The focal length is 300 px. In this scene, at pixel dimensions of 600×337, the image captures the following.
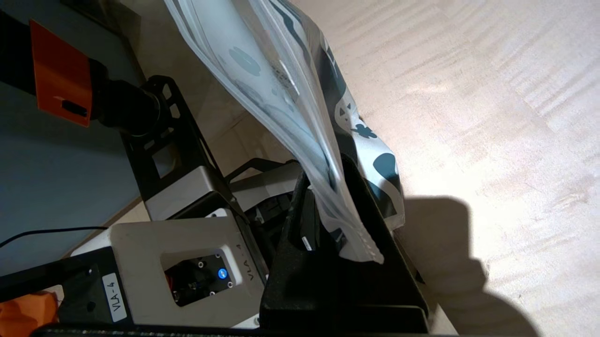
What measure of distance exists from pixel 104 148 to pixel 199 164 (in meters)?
0.696

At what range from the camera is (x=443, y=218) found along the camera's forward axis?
0.732ft

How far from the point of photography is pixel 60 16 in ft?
4.159

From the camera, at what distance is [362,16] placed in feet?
0.873

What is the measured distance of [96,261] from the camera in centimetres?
26.3

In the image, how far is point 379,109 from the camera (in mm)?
251

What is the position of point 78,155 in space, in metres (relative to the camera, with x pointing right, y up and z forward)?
(-0.730, 0.042, 0.951)

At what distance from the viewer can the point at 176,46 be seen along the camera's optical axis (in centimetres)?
147.8

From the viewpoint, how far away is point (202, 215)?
1.756ft

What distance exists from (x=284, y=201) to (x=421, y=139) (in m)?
0.672

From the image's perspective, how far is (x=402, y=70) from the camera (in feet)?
0.812

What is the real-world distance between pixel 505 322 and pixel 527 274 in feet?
0.119

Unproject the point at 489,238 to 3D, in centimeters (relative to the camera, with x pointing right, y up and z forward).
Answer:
(13.0, -5.0, 21.1)

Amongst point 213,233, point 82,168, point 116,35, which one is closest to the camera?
point 213,233

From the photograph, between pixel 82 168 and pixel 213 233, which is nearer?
pixel 213 233

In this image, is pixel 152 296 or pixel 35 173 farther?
pixel 35 173

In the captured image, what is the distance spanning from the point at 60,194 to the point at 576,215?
1312 millimetres
